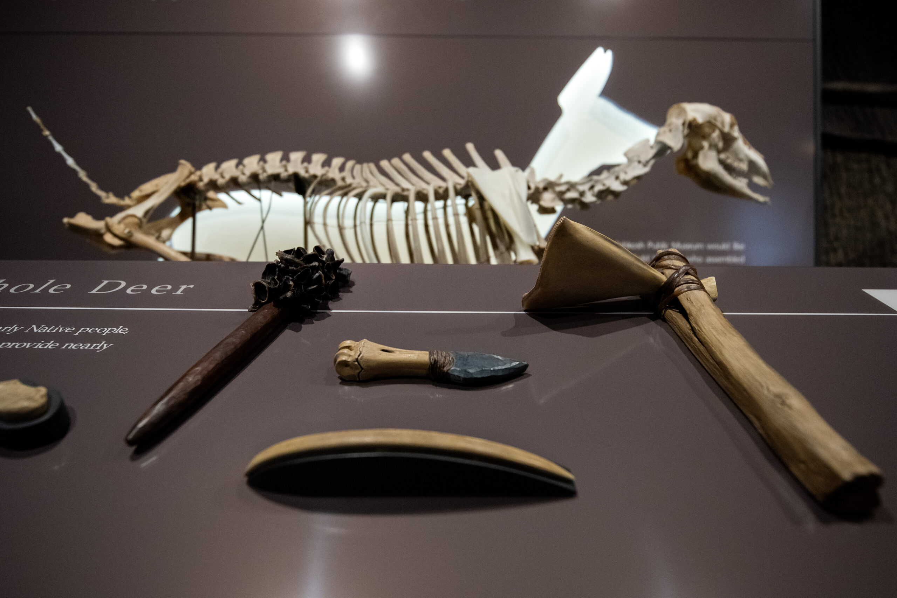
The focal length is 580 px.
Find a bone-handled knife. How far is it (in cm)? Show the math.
Pixel: (422, 364)
Opposite edges: (334, 359), (524, 369)
Apparent size = √((524 - 334)² + (369 - 359)²) = 190 px
True size ≈ 17.2 cm
Distance from the camera = focal length · true size / apparent size = 580 · 17.2 / 190 = 52.5 cm
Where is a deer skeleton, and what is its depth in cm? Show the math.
Pixel: (410, 184)
Opposite edges: (66, 221), (765, 168)
Apparent size = √((765 - 66)² + (221 - 168)²) = 701 px
True size ≈ 152.8 cm
Distance from the camera = focal length · true size / apparent size = 580 · 152.8 / 701 = 126.4 cm
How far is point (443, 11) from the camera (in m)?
1.513
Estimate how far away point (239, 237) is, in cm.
138.2
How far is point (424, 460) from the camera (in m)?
0.396
